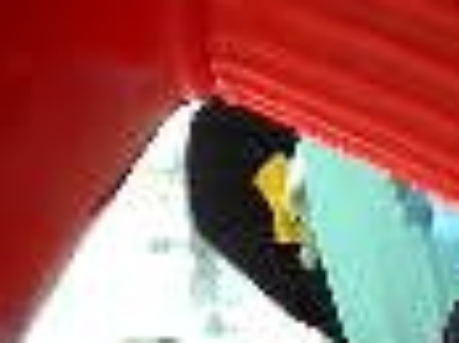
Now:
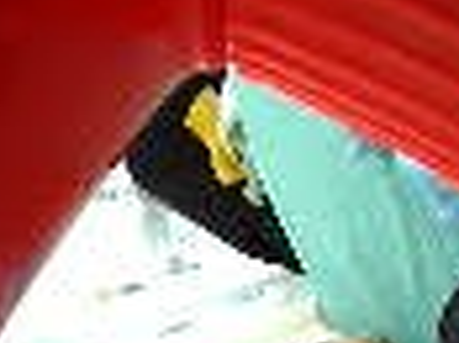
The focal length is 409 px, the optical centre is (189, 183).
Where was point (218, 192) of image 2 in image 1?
[274, 255]
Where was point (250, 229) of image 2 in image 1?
[300, 294]
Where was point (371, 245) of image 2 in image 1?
[405, 306]
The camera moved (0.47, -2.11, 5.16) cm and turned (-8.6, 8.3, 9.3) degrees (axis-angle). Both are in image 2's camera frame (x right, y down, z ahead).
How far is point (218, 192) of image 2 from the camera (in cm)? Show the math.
Same point in image 1: (274, 255)
Lens distortion: small
Corrected for the turn = (274, 255) rotated by (8.6, -8.3, -9.3) degrees = (218, 183)
Parallax in y = 183 − 192 = -9 px, too small to triangulate
Depth ≈ 79.5 cm
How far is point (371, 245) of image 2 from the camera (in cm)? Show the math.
Same point in image 1: (405, 306)
Lens distortion: too large to triangulate
Depth ≈ 31.3 cm
